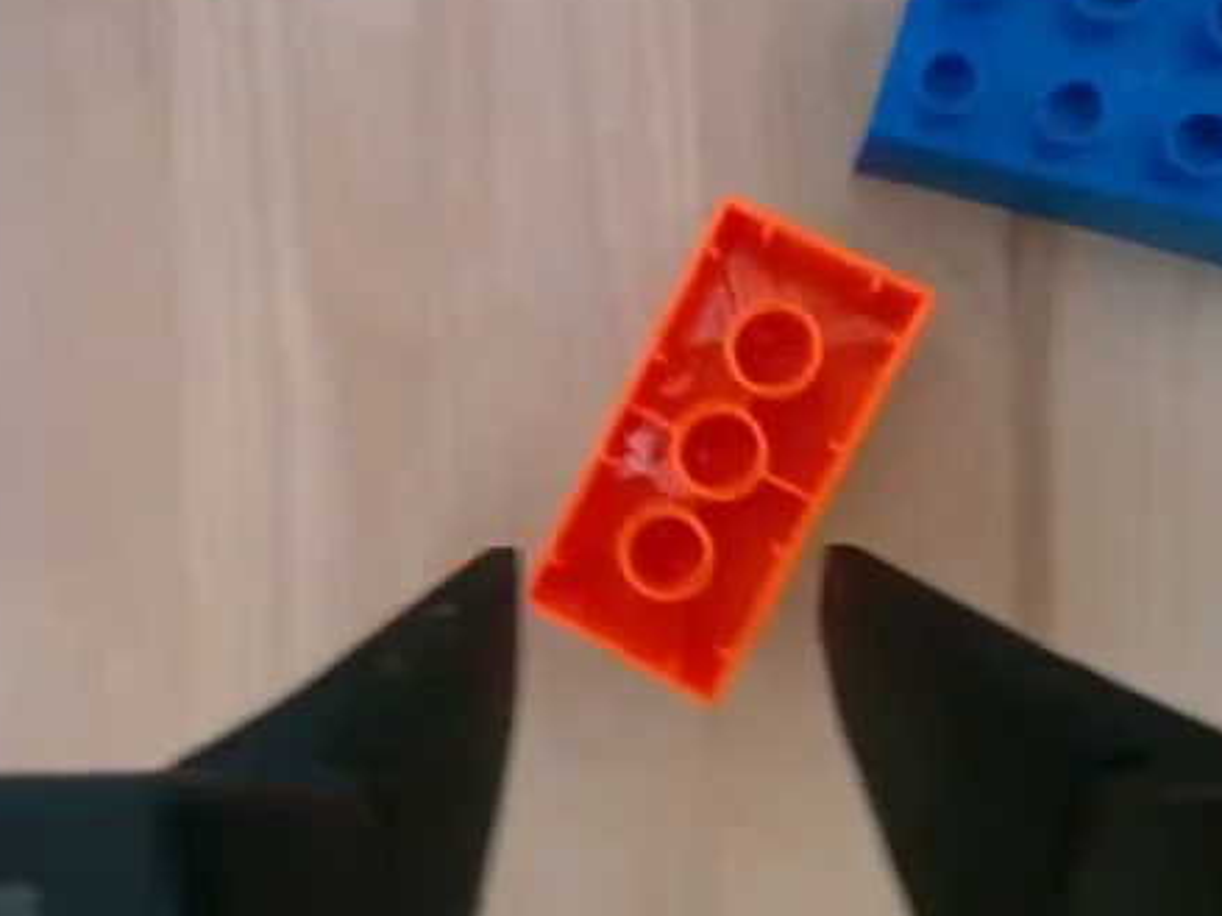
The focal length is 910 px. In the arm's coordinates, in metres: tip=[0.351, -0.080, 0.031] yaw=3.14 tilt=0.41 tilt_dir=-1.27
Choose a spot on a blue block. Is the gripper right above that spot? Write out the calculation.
Blue block: at (1151, 98)
Spot straight below the gripper: (680, 572)
Error right in the picture ≈ 0.063 m
Error up in the picture ≈ 0.065 m
Picture right, in the arm's axes = (cos(yaw), sin(yaw)) = (cos(3.14), sin(3.14)) = (-1.000, 0.002)
Picture up, in the arm's axes = (-sin(yaw), cos(yaw)) = (-0.002, -1.000)
Move = error right × picture right + error up × picture up = 0.063 × (-1.000, 0.002) + 0.065 × (-0.002, -1.000) = (-0.063, -0.065) m
Target = tip + move = (0.351, -0.080) + (-0.063, -0.065) = (0.288, -0.145) m
Distance to move = √((-0.063)² + (-0.065)²) = 0.091 m
Lined up (within 0.02 m)? 0.091 ≥ 0.02, so no
